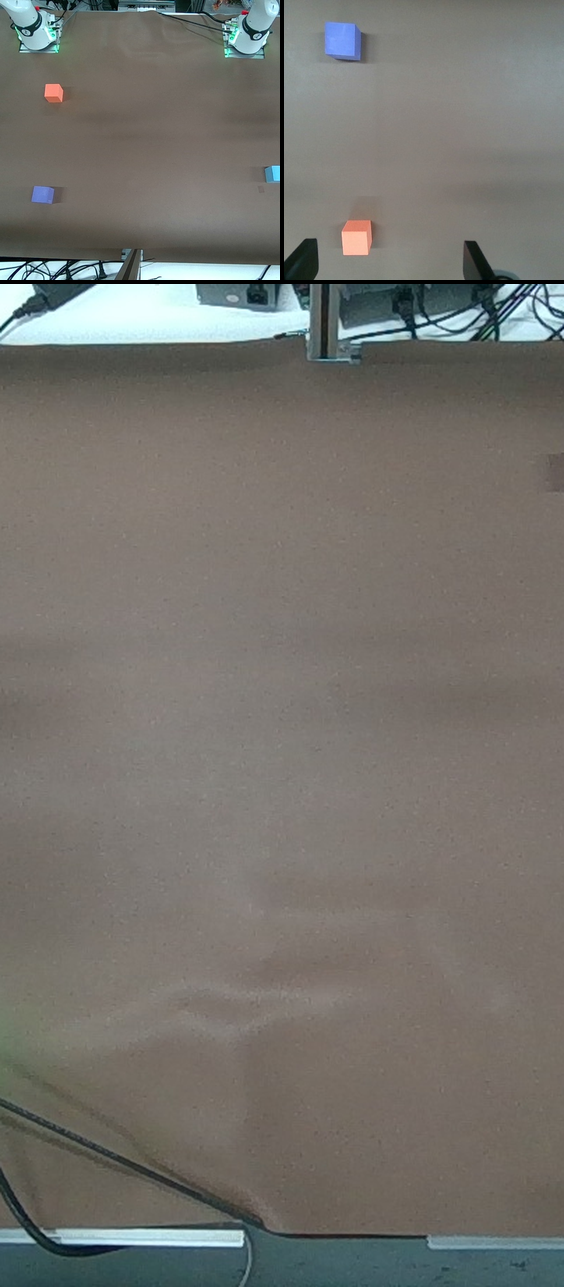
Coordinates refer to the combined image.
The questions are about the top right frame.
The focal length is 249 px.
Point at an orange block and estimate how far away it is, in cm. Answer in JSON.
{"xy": [356, 236], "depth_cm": 58.9}
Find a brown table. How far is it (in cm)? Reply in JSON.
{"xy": [491, 128], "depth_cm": 58.6}
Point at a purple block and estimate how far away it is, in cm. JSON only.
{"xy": [343, 41], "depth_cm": 49.1}
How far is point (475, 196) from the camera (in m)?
0.62
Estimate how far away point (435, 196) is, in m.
0.62
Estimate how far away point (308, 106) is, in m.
0.57
